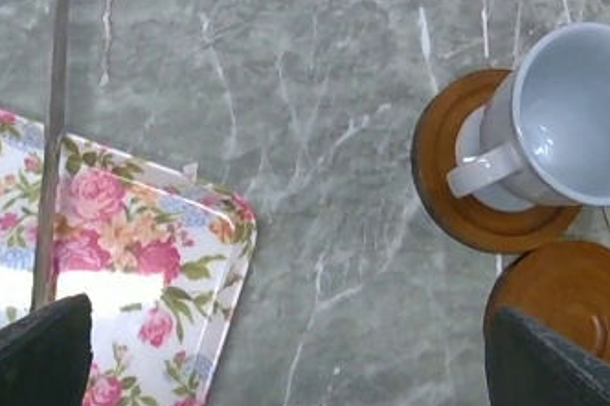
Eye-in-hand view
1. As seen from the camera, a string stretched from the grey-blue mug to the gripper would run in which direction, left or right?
left
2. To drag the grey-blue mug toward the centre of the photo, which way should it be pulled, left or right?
left
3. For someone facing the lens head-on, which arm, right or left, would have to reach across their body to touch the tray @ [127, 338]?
left
